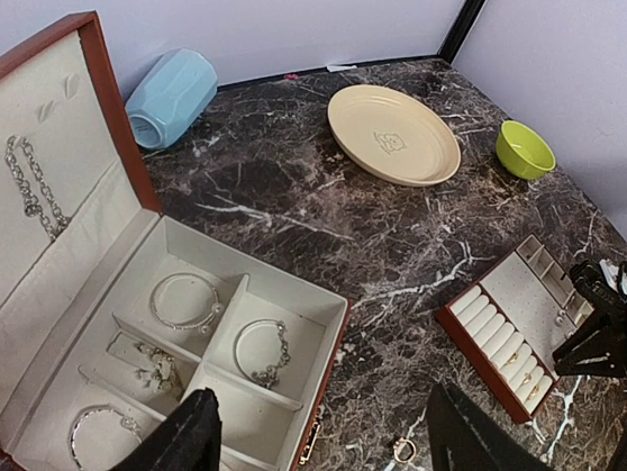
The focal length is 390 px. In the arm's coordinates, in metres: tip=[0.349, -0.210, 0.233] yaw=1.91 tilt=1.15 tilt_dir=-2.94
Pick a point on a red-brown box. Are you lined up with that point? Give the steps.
Red-brown box: at (336, 325)
Spot straight below the gripper: (246, 453)
Gap right in the picture ≈ 0.059 m
Gap up in the picture ≈ 0.098 m
Picture right, in the arm's axes = (cos(yaw), sin(yaw)) = (cos(1.91), sin(1.91)) = (-0.333, 0.943)
Picture up, in the arm's axes = (-sin(yaw), cos(yaw)) = (-0.943, -0.333)
Move = gap right × picture right + gap up × picture up = 0.059 × (-0.333, 0.943) + 0.098 × (-0.943, -0.333) = (-0.112, 0.023) m
New position = tip + move = (0.349, -0.210) + (-0.112, 0.023) = (0.237, -0.187) m
Length of the move = √((-0.112)² + 0.023²) = 0.114 m
Lined up (within 0.02 m)? 0.114 ≥ 0.02, so no
